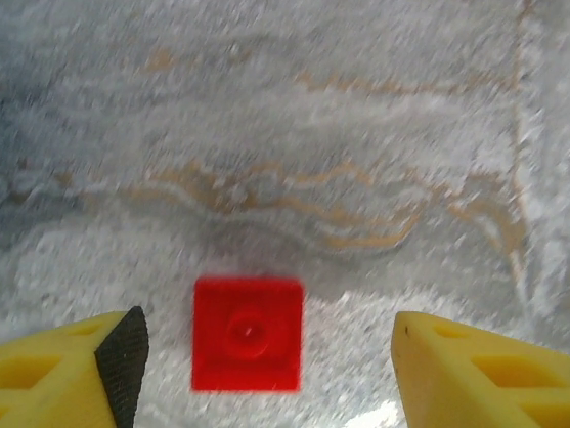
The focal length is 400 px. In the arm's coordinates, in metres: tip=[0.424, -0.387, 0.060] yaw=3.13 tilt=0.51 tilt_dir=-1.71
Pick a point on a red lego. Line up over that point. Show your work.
Red lego: pixel (248, 317)
Going straight down, the gripper lands at: (261, 310)
Offset right in the image ≈ -0.004 m
Offset up in the image ≈ -0.002 m
Image right, in the arm's axes = (cos(yaw), sin(yaw)) = (cos(3.13), sin(3.13)) = (-1.000, 0.012)
Image up, in the arm's axes = (-sin(yaw), cos(yaw)) = (-0.012, -1.000)
Move = offset right × image right + offset up × image up = -0.004 × (-1.000, 0.012) + (-0.002) × (-0.012, -1.000) = (0.004, 0.002) m
Goal = tip + move = (0.424, -0.387) + (0.004, 0.002) = (0.428, -0.385) m
Length of the move = √(0.004² + 0.002²) = 0.004 m
Lined up before the move (within 0.02 m)? 0.004 < 0.02, so yes
